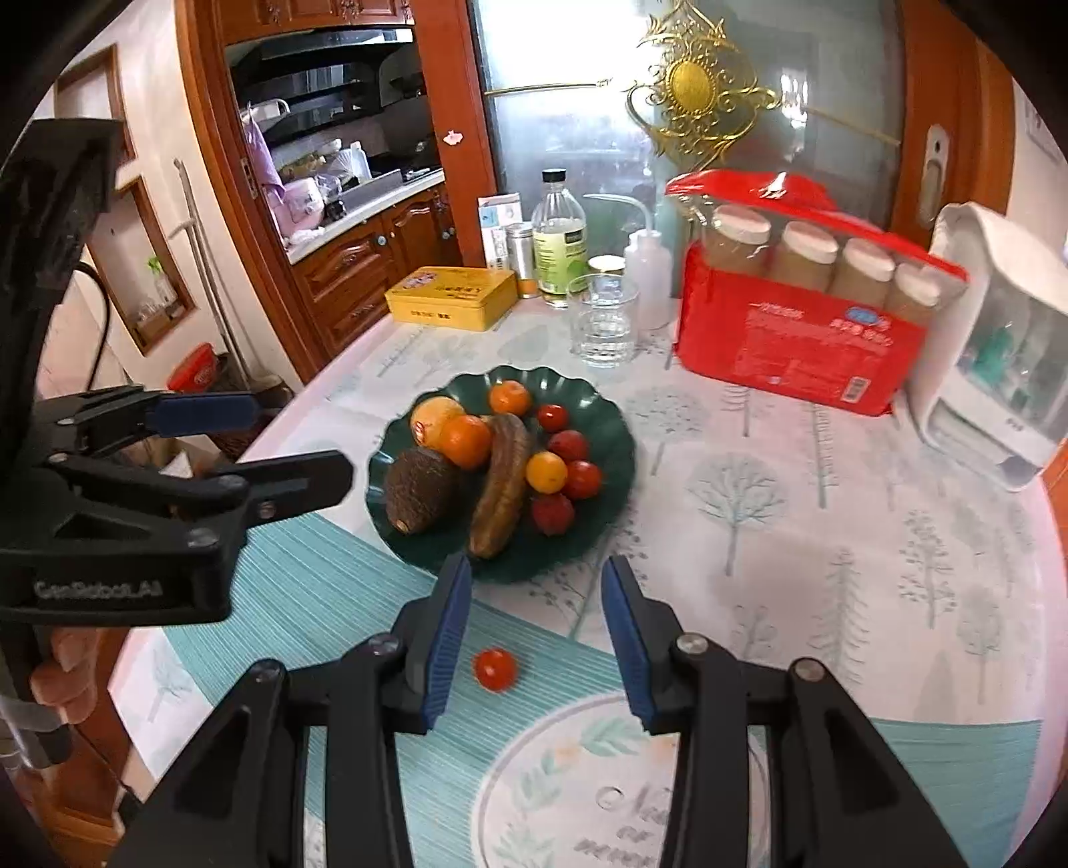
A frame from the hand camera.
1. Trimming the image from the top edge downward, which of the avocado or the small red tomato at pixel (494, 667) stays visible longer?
the small red tomato
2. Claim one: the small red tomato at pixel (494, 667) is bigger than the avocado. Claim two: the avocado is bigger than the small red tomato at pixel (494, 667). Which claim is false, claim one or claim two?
claim one
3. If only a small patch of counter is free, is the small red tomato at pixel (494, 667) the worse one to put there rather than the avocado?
no
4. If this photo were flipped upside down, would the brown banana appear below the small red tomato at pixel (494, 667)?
yes
